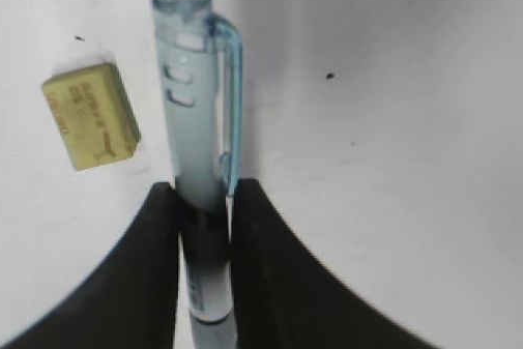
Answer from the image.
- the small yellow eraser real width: 0.026 m
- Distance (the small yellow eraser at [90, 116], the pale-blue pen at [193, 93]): 0.080 m
